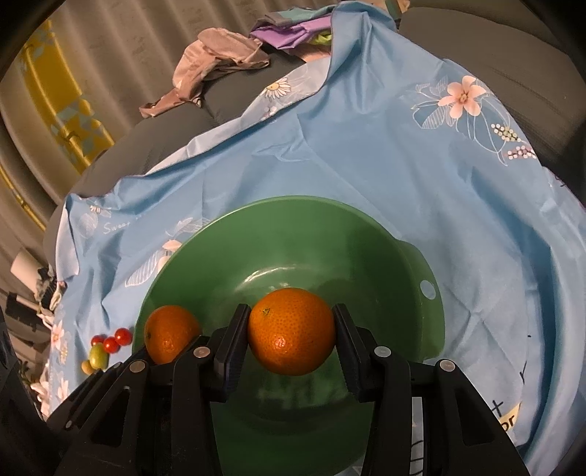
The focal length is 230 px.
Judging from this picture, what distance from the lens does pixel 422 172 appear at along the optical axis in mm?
256

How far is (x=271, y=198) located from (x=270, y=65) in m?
0.48

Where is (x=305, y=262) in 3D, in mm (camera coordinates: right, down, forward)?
(13, 10, 213)

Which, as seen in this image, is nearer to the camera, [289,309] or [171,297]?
[289,309]

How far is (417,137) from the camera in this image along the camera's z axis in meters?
0.30

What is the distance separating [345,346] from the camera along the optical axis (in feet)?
0.29

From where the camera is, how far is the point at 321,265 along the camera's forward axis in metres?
0.21

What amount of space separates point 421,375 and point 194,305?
20.2 cm

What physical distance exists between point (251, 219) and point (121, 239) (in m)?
0.45

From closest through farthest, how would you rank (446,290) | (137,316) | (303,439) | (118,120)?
(303,439) < (446,290) < (137,316) < (118,120)

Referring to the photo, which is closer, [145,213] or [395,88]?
[395,88]

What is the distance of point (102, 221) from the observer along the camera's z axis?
1.506ft

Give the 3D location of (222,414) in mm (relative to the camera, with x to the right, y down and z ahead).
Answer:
(-57, 135, 145)

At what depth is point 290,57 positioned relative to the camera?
421 mm

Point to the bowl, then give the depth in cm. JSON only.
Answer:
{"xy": [205, 256], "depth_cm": 20.2}

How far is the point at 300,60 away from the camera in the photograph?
1.398 feet

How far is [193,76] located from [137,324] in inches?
21.33

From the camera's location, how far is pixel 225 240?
202mm
